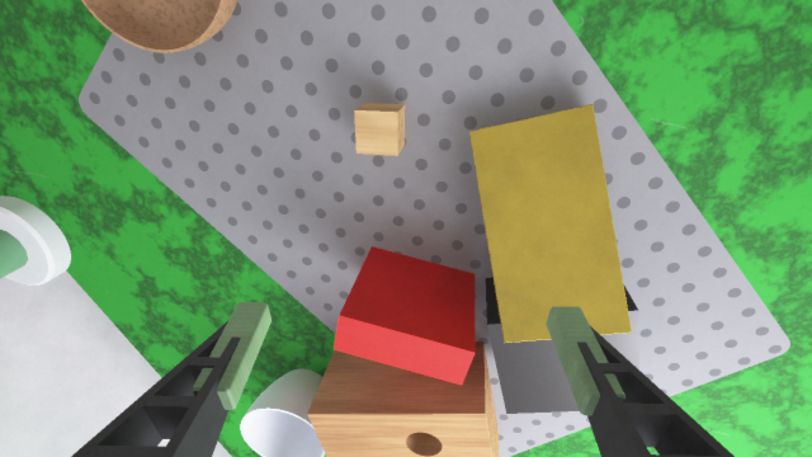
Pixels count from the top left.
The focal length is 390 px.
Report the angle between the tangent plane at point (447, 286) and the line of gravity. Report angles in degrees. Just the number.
0
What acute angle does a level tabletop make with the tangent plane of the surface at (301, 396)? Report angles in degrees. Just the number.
81
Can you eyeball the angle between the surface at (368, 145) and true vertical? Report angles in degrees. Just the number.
90
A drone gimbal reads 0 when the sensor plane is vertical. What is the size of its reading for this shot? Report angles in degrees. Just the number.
61
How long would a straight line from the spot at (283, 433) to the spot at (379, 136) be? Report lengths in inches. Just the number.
13
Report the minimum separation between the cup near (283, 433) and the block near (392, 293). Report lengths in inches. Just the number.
5
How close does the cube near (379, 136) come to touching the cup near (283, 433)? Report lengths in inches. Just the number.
10
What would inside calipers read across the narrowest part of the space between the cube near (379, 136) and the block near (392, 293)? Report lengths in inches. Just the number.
3
